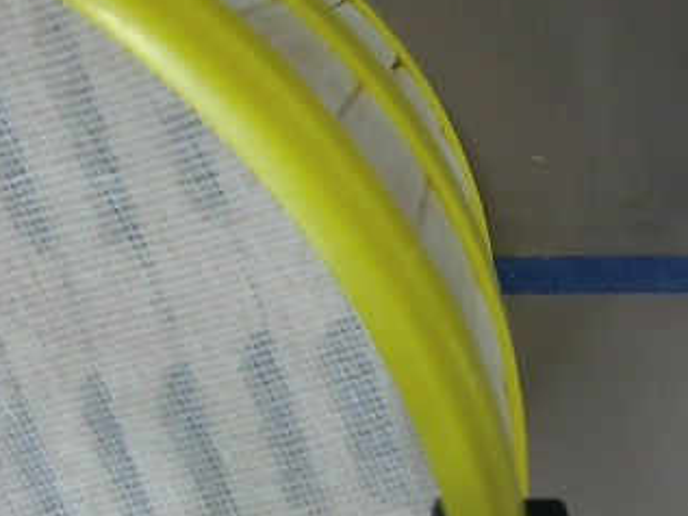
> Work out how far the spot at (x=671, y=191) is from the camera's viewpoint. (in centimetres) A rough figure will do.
That's 24 centimetres.
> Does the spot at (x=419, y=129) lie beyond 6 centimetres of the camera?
yes
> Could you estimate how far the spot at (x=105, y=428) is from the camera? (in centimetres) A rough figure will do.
Depth: 16 centimetres.
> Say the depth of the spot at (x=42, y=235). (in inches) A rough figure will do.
Looks like 6 inches.
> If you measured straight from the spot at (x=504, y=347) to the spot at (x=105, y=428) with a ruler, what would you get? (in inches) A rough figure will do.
They're about 3 inches apart.
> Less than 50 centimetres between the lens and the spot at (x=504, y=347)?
yes
